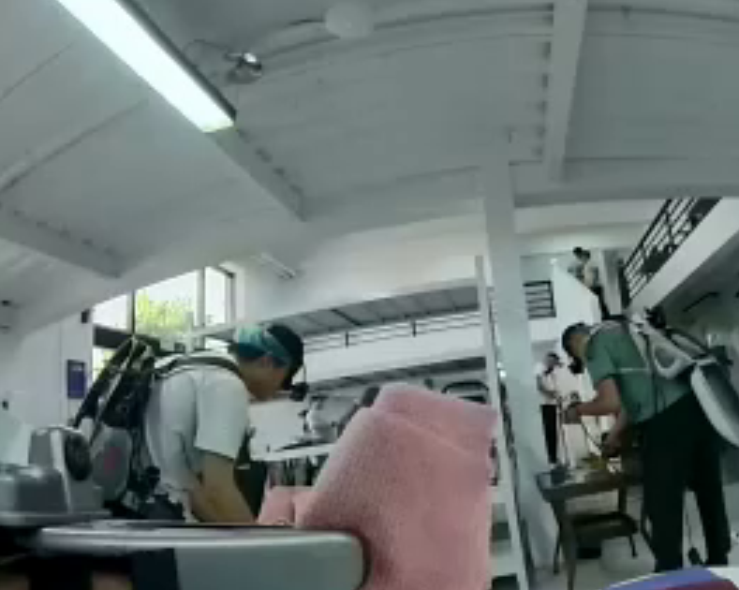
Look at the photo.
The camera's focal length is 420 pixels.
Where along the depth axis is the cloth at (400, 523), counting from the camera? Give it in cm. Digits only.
14.6
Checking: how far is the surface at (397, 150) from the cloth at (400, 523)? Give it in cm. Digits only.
309.3
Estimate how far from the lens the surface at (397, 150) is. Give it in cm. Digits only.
305.0
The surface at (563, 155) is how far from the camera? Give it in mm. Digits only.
2791
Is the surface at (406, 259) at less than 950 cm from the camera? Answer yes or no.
yes
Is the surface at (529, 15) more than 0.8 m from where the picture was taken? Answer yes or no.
yes
